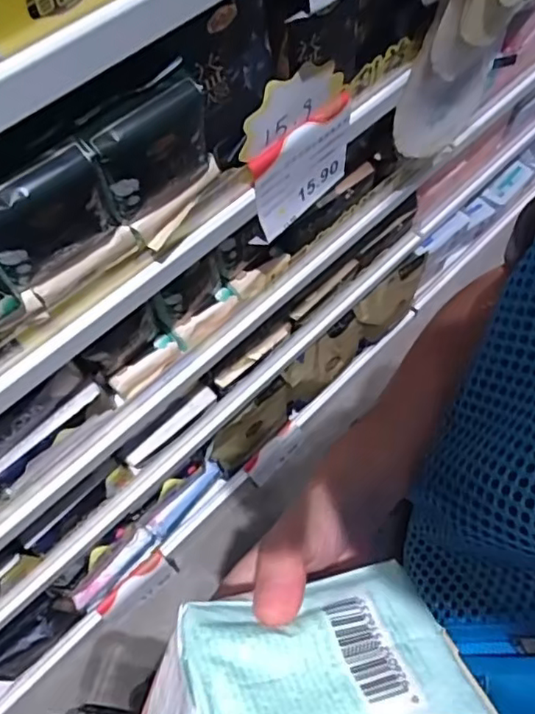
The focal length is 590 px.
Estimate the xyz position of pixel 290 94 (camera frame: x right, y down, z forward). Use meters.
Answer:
(0.022, -0.244, 0.523)

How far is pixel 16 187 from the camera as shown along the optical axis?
1.208 feet

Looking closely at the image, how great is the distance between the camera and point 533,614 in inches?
11.49

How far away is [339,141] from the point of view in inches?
24.70

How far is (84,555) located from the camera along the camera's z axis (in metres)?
0.996

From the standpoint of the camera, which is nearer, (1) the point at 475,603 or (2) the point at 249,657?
(2) the point at 249,657

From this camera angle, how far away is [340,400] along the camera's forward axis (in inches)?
59.92

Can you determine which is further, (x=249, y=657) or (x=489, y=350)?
(x=489, y=350)

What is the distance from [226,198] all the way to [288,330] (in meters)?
0.475

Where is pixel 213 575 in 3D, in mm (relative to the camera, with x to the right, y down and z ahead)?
(-117, 480, 1364)

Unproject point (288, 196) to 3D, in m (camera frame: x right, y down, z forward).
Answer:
(0.024, -0.178, 0.628)

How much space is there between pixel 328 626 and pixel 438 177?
100.7 cm

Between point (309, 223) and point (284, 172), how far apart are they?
0.662ft

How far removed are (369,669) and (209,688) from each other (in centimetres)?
5.9

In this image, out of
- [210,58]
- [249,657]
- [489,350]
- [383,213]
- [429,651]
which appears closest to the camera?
[249,657]

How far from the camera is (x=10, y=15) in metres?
0.301

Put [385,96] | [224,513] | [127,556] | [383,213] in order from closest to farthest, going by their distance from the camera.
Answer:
1. [385,96]
2. [383,213]
3. [127,556]
4. [224,513]

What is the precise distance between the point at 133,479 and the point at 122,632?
535mm

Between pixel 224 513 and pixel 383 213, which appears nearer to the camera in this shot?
pixel 383 213

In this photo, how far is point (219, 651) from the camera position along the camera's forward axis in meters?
0.206

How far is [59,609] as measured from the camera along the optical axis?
3.516ft

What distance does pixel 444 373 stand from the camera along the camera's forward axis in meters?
0.361

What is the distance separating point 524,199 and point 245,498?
3.545 ft
